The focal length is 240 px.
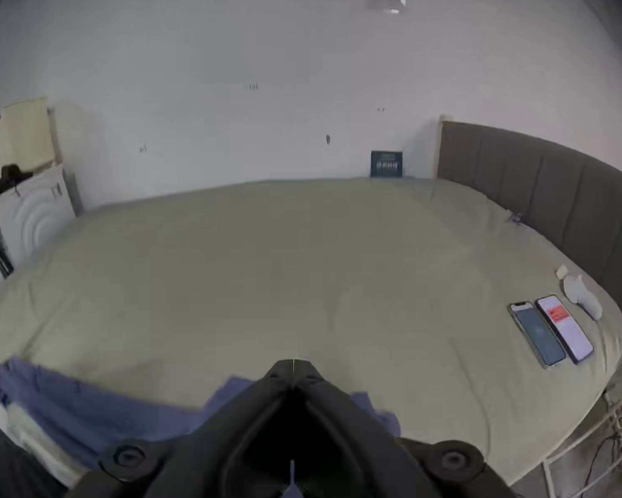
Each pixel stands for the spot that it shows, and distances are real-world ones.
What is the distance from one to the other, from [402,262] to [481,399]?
297mm

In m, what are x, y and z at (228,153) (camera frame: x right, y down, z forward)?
(-0.407, -0.482, 1.079)

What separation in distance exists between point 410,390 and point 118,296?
0.535 metres

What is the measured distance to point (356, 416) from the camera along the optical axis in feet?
0.204

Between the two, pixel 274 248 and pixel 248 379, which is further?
pixel 274 248

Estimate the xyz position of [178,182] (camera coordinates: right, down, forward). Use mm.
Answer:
(-708, -365, 1118)

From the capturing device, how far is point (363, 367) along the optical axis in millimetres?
270

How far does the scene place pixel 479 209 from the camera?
65.4 cm

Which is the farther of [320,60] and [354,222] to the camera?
[320,60]

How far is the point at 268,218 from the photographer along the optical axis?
26.47 inches

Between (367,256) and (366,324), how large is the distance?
0.588ft

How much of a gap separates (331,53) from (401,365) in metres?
1.237

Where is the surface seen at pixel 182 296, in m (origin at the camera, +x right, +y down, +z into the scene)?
(-0.231, 0.085, 0.379)

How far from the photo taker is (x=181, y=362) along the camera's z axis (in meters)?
0.265

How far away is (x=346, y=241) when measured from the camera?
53.3 cm

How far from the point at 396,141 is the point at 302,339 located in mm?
1154

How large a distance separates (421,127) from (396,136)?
6.47 inches

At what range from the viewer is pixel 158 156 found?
1029 millimetres

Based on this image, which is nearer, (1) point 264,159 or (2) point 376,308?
(2) point 376,308

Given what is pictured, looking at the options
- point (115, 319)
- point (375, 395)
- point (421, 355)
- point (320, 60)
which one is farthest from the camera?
point (320, 60)

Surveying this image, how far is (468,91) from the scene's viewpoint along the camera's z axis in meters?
0.965

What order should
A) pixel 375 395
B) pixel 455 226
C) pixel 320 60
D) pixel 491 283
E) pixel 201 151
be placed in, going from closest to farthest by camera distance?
pixel 375 395
pixel 491 283
pixel 455 226
pixel 320 60
pixel 201 151

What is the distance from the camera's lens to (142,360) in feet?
0.845
